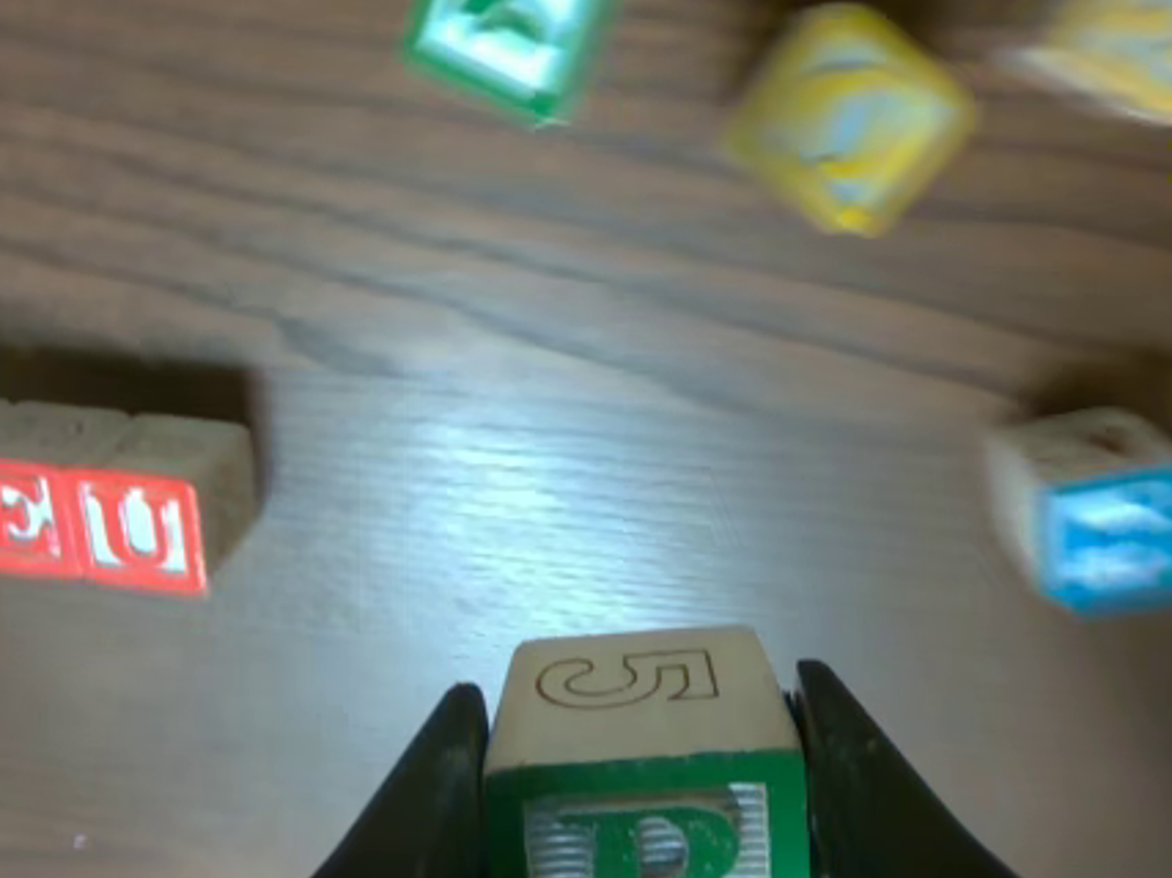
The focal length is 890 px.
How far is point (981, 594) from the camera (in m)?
0.229
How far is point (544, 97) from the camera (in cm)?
15.9
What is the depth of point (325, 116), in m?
0.192
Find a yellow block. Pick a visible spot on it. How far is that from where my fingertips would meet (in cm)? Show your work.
Where the fingertips would meet: at (612, 748), depth ≈ 9.5 cm
Yellow block: at (852, 124), depth ≈ 15.7 cm
Forward = object depth - fingertip depth = 15.7 - 9.5 = 6.2 cm
Right of the fingertips ≈ 4.2 cm
Down from the fingertips ≈ -8.7 cm
Total distance = √(forward² + right² + down²) = √(6.2² + 4.2² + (-8.7)²) = 11.5 cm
